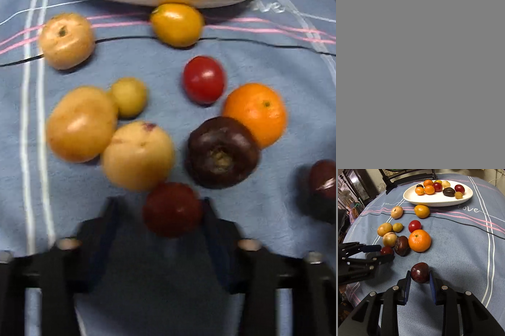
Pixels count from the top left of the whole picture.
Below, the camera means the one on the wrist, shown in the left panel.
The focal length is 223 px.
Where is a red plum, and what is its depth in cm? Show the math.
Position in the image: (171, 209)
Opposite edges: (141, 209), (202, 209)
Size in pixels = 202 - 141 = 61 px
Real size ≈ 3.1 cm
Distance = focal length · real size / size in pixels = 223 · 3.1 / 61 = 11.3 cm
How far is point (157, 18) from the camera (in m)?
0.152
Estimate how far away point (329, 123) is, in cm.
16.4
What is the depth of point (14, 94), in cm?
14.3
